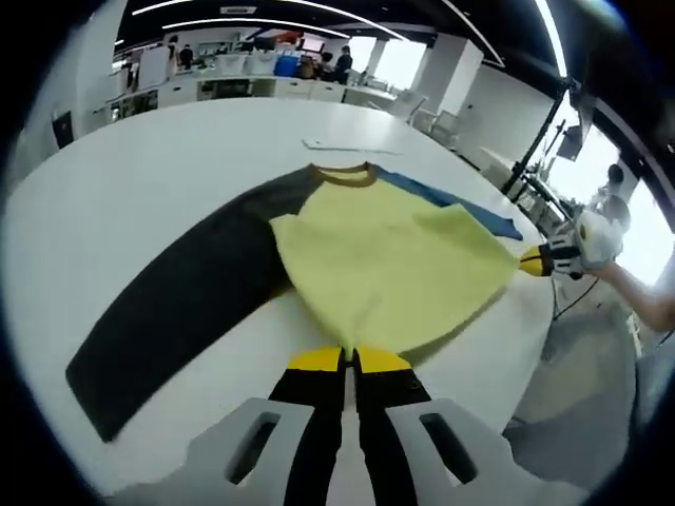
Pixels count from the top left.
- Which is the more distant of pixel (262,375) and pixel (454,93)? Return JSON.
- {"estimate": "pixel (454,93)"}
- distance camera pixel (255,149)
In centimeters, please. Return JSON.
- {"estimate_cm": 38.1}
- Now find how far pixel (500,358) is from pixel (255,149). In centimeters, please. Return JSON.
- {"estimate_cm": 52.9}
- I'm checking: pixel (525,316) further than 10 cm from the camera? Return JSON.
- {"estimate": true}
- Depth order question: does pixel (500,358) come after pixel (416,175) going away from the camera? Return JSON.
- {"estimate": false}
